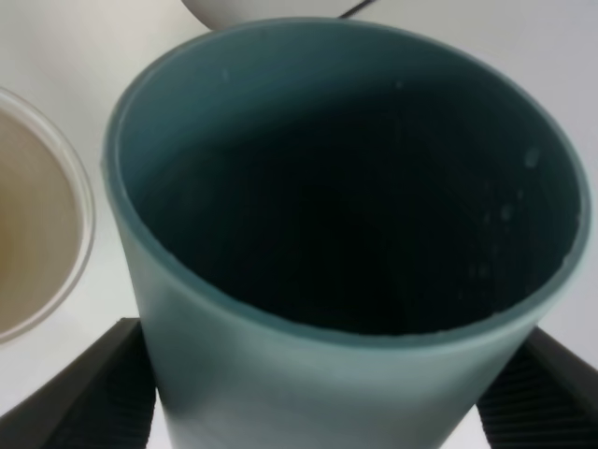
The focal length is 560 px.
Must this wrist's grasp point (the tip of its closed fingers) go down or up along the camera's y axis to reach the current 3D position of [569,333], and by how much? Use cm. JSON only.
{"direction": "down", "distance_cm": 4.2}

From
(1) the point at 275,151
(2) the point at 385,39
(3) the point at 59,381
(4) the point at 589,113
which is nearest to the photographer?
(3) the point at 59,381

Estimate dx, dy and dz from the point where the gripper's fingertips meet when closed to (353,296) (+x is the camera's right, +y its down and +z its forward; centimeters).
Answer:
(1.2, -1.1, 4.6)

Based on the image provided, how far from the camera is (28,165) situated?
16.6 centimetres

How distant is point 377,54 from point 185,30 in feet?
0.767

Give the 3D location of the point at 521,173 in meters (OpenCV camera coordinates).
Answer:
(0.041, -0.010, 0.103)

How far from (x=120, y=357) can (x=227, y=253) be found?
0.168 feet

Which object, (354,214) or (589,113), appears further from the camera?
(589,113)

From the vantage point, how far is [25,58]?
253mm

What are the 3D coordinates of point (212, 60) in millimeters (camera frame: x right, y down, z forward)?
(-15, -31, 104)

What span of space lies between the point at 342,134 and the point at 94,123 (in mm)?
176

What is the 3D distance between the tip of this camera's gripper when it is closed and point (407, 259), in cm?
4.0

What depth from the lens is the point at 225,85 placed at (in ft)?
0.361

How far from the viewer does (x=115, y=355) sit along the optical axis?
103mm

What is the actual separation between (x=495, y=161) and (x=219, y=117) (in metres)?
0.055

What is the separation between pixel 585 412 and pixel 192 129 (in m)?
0.086

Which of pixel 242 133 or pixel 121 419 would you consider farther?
pixel 242 133

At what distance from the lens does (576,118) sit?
297 mm

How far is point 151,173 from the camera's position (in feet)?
0.342

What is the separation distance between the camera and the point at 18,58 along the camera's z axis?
0.250 m

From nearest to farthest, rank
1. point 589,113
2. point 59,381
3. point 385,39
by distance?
point 59,381 < point 385,39 < point 589,113

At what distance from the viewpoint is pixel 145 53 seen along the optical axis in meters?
0.297

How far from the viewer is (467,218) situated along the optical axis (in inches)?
4.70

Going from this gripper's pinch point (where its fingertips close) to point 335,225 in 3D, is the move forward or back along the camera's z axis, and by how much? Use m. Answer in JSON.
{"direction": "forward", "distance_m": 0.032}

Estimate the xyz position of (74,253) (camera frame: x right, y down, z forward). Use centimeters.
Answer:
(-6.7, 0.7, 17.0)

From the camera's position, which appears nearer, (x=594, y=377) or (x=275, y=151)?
(x=594, y=377)

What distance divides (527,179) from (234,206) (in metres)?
0.068
